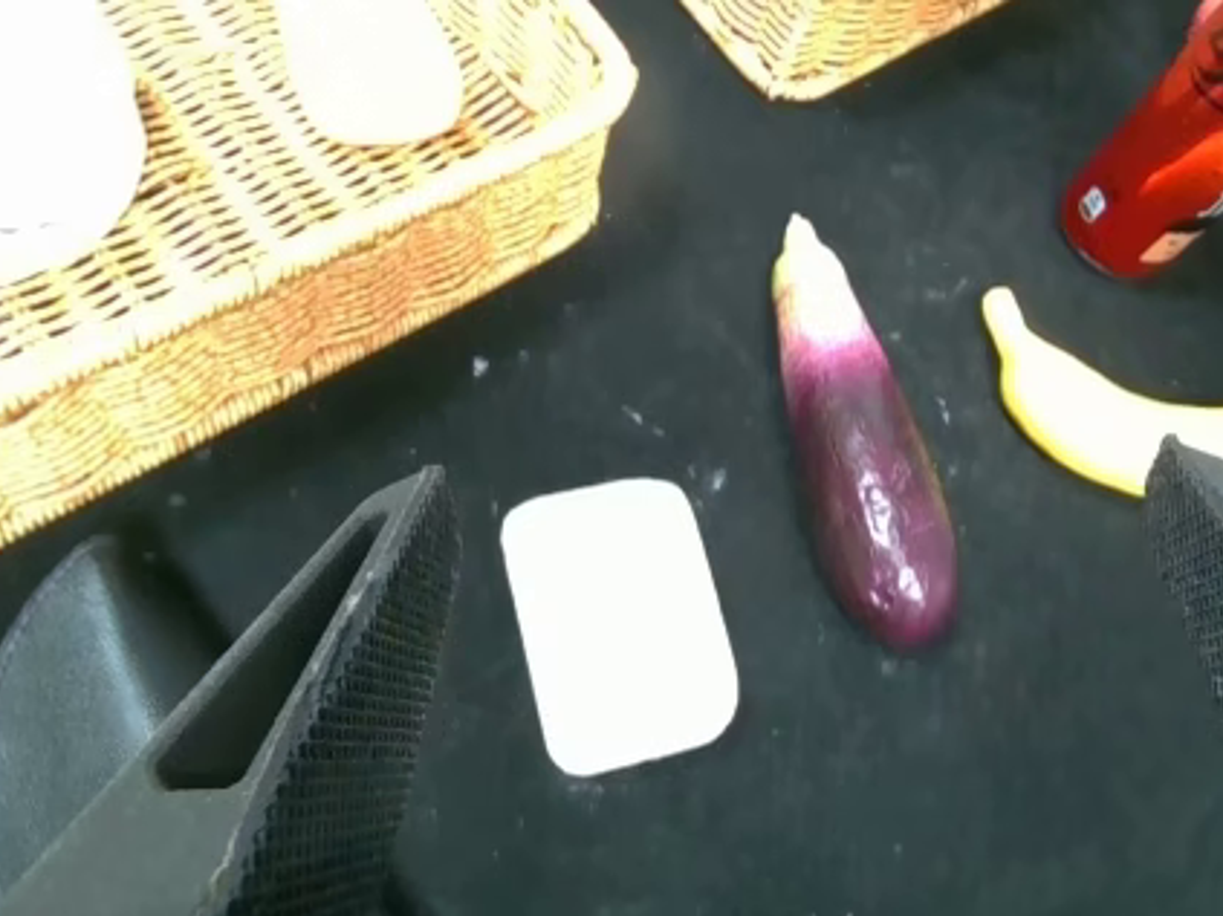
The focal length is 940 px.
<question>Tell me if the white soap would slide into a 2 centimetres opening without touching the sides.</question>
<answer>no</answer>
<question>how long the white soap is? Round it. Write numbers in words.</question>
<answer>nine centimetres</answer>
